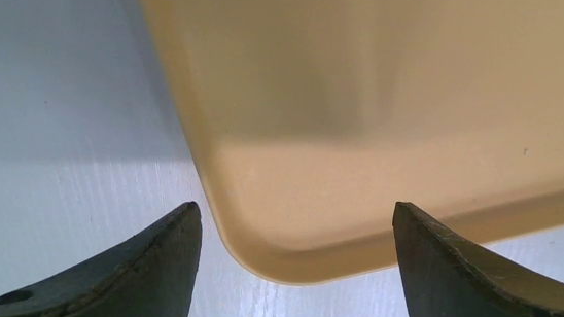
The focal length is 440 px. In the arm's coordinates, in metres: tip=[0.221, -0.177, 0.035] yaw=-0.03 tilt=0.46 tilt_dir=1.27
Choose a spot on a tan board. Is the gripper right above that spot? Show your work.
Tan board: pixel (467, 62)
Where the gripper would land: (288, 174)
Error right in the image ≈ 0.067 m
Error up in the image ≈ 0.042 m
Image right, in the arm's axes = (cos(yaw), sin(yaw)) = (cos(-0.03), sin(-0.03)) = (1.000, -0.030)
Image up, in the arm's axes = (-sin(yaw), cos(yaw)) = (0.030, 1.000)
Move = error right × image right + error up × image up = 0.067 × (1.000, -0.030) + 0.042 × (0.030, 1.000) = (0.068, 0.040) m
Target = tip + move = (0.221, -0.177) + (0.068, 0.040) = (0.289, -0.137) m
Length of the move = √(0.068² + 0.040²) = 0.079 m
Lined up (within 0.02 m)? 0.079 ≥ 0.02, so no
